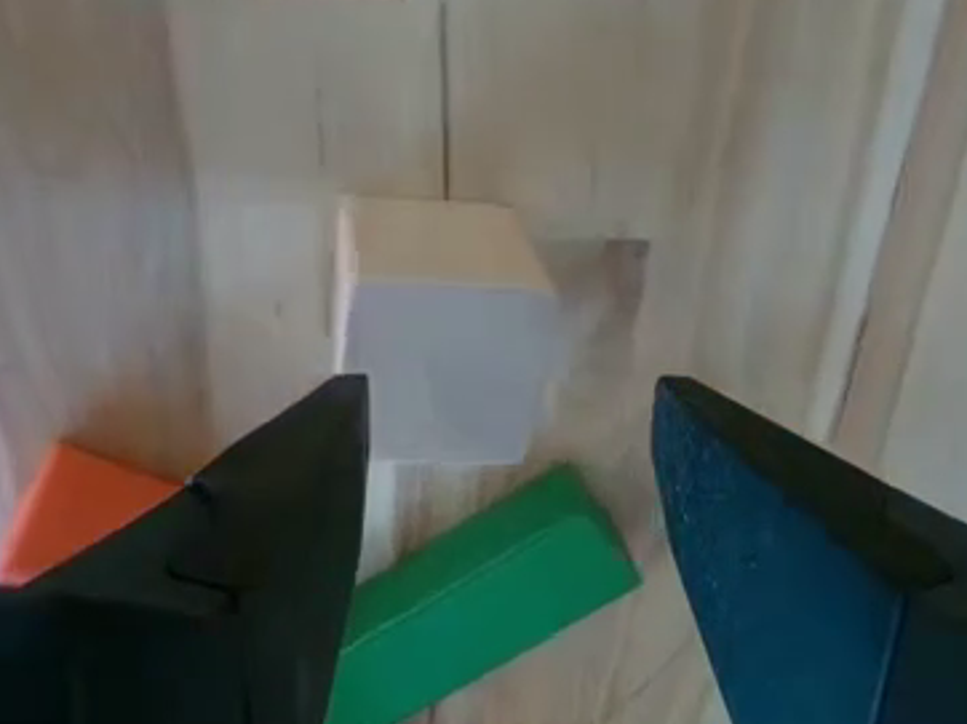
Moving left or right — which one takes the gripper away from the pale wood cube at (442, 324)? Answer: Right
To line up with the red block at (89, 508), should the gripper slide right or left? Answer: Left
To get to the green bar, must the red block at (89, 508) move right or left in the picture? Answer: Right
